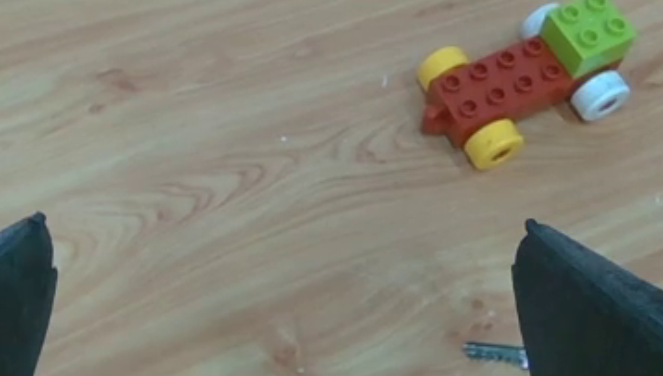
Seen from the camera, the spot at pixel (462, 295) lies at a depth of three hundred eighty-five millimetres.
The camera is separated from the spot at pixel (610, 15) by three hundred ninety-seven millimetres.
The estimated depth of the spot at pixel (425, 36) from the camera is four hundred forty-eight millimetres.
